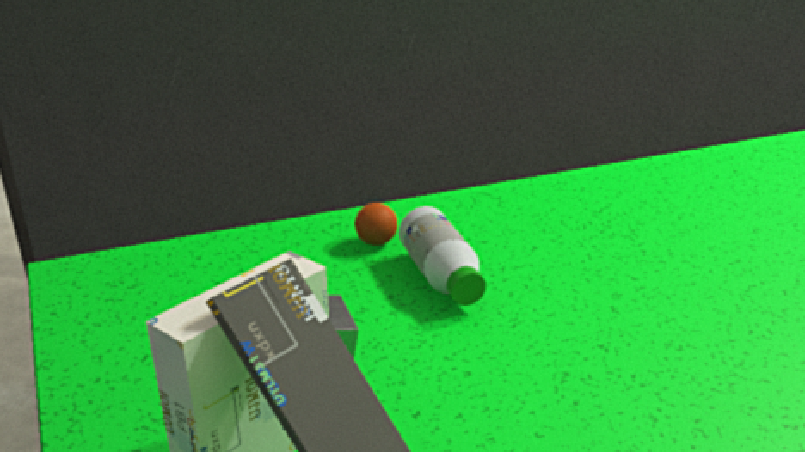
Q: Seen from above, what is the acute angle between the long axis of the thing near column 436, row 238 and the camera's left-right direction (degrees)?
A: 71
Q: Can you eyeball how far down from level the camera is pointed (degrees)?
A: 27
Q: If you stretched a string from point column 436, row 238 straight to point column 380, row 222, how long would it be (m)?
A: 0.076
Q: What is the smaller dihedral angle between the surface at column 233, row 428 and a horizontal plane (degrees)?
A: 90
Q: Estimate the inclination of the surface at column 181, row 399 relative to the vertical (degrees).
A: 0
